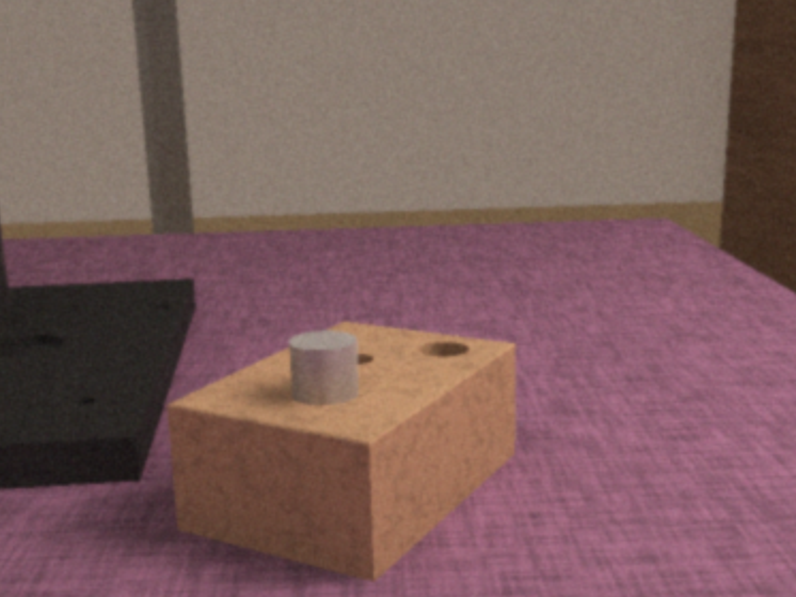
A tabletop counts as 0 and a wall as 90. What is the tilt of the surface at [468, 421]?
90°
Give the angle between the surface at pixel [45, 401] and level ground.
0°
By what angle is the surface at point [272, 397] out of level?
0°
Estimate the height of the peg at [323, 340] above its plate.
0.014 m
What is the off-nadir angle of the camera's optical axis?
76°
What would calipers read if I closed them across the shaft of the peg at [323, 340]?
0.016 m
